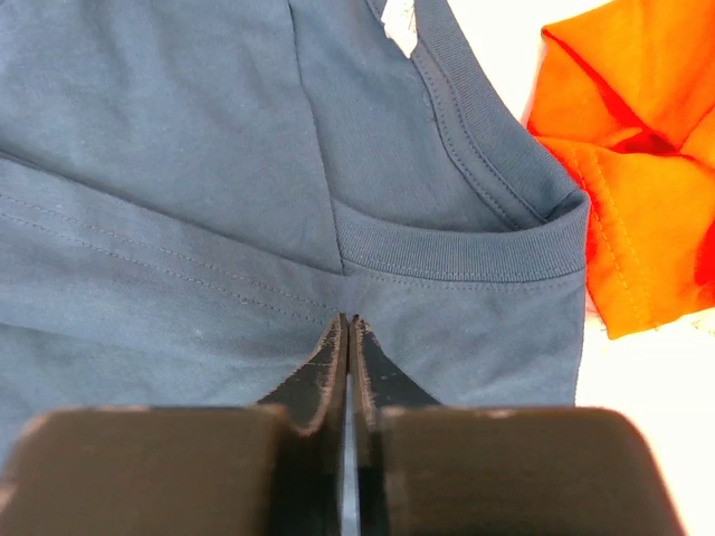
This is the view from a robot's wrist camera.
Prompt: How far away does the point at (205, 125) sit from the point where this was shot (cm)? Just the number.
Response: 16.0

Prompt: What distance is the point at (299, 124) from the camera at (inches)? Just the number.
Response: 6.3

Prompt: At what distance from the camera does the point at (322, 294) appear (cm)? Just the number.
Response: 16.1

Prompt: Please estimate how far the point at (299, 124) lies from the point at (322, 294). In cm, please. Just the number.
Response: 6.3

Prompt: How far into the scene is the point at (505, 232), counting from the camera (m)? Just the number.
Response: 0.165

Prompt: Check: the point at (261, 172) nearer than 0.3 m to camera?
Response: yes

